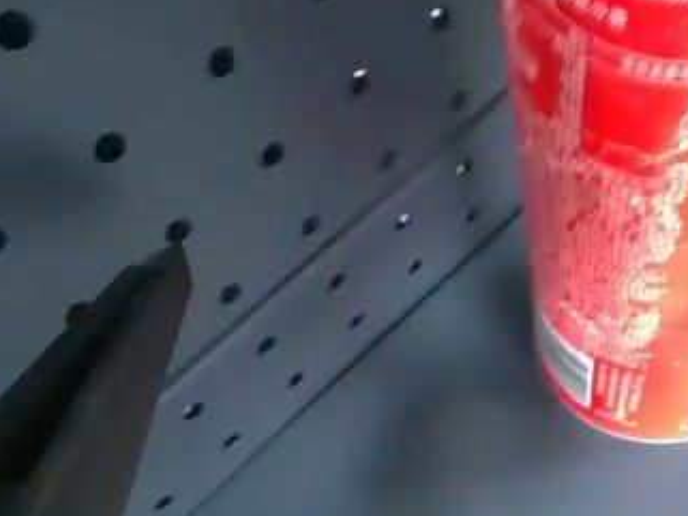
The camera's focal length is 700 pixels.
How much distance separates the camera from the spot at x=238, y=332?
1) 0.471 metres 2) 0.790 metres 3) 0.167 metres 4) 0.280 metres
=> 3
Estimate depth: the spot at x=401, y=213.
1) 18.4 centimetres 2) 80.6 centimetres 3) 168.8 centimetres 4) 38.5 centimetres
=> 1
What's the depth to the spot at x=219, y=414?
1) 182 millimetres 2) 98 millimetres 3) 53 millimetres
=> 1
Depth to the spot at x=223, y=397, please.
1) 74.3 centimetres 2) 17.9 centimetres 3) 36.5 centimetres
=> 2
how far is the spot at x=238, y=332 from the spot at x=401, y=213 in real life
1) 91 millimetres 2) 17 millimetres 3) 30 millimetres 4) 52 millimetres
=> 4
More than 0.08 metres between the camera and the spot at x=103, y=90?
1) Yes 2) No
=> 1
